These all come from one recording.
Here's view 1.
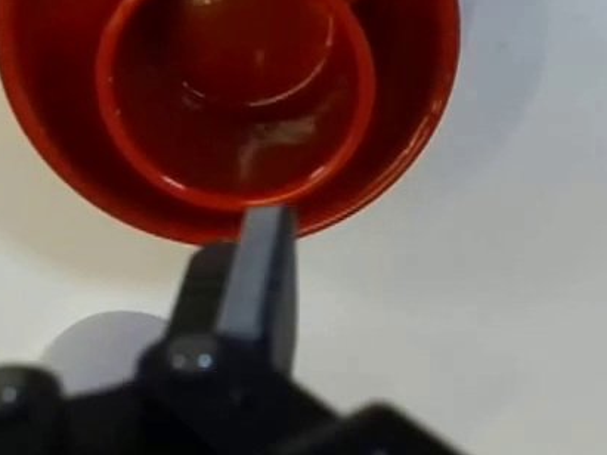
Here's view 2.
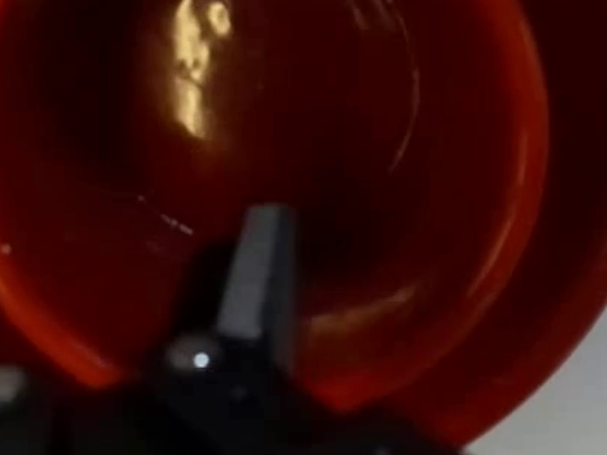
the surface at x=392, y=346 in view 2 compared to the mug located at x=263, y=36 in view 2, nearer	the surface at x=392, y=346 in view 2
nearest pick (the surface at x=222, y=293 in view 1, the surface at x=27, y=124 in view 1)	the surface at x=222, y=293 in view 1
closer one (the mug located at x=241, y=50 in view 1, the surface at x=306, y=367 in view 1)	the mug located at x=241, y=50 in view 1
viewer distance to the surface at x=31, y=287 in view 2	17.2 centimetres
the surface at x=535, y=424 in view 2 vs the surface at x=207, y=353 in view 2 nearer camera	the surface at x=207, y=353 in view 2
